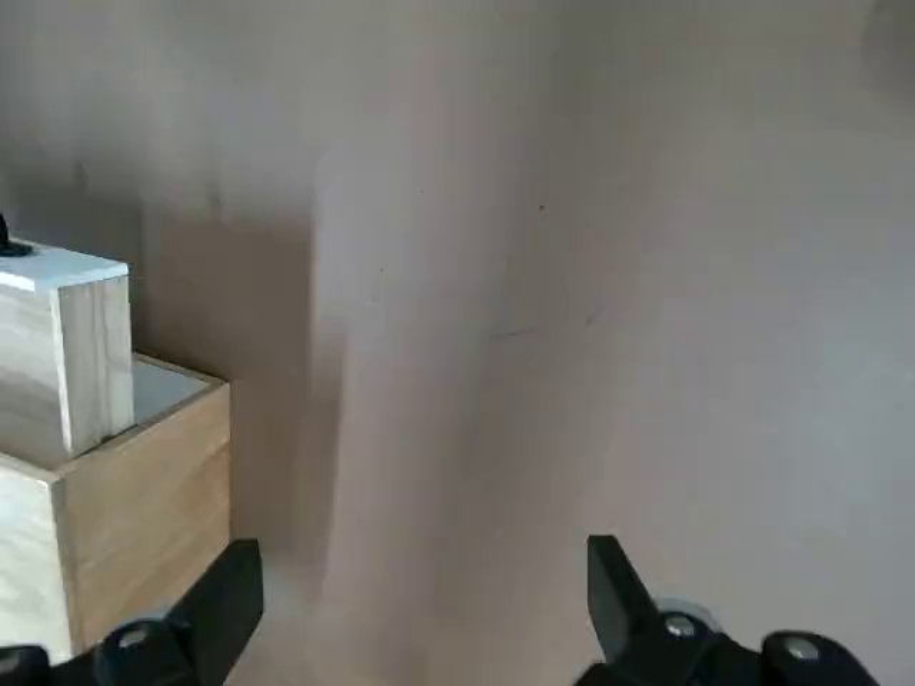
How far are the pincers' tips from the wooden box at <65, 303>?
About 383 mm from the wooden box at <65, 303>.
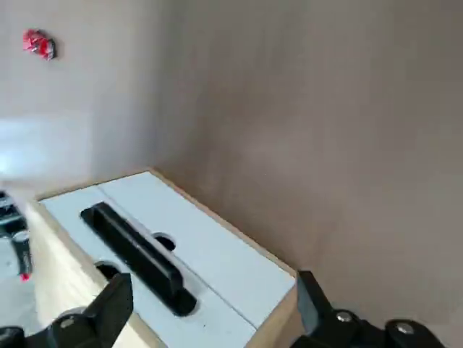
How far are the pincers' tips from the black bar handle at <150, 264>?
About 183 mm from the black bar handle at <150, 264>.
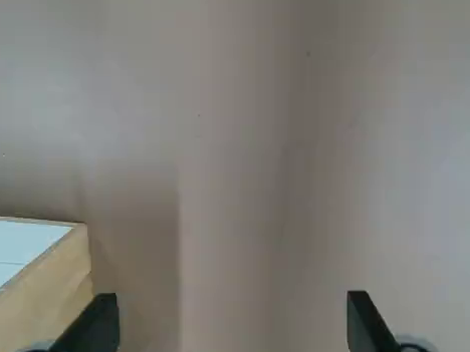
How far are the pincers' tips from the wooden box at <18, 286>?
About 361 mm from the wooden box at <18, 286>.
